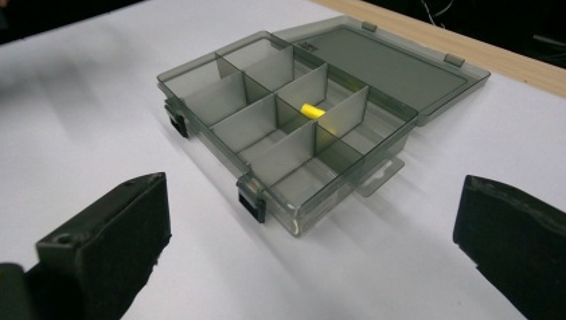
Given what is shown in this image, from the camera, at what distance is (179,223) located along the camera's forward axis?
21.9 cm

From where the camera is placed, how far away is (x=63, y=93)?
1.131ft

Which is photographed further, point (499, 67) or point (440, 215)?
point (499, 67)

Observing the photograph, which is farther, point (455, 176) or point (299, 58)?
point (299, 58)

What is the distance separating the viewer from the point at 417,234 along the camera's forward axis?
0.200m

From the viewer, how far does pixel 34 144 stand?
0.289 metres

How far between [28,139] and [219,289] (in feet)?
0.870

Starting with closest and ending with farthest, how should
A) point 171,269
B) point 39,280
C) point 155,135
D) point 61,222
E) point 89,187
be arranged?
point 39,280
point 171,269
point 61,222
point 89,187
point 155,135

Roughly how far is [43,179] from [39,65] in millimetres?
234

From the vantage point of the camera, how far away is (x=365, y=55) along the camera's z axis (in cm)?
34.6

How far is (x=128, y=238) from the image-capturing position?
67 mm

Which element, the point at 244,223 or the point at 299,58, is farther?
the point at 299,58

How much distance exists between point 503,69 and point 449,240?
0.829 ft

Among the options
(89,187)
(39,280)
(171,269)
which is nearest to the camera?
(39,280)

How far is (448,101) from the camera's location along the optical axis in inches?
10.73

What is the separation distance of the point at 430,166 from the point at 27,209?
0.332 m

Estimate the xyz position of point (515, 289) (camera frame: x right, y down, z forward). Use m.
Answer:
(0.055, 0.031, 0.069)

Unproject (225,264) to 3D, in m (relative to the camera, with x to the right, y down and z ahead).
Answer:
(-0.039, 0.070, 0.197)

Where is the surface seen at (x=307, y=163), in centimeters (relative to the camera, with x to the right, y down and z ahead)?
(2.0, 0.3, 24.6)

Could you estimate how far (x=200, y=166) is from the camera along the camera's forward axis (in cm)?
25.4

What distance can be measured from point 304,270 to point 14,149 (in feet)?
1.004

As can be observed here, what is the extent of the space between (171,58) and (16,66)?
0.219 meters

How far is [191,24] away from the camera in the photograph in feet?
1.448
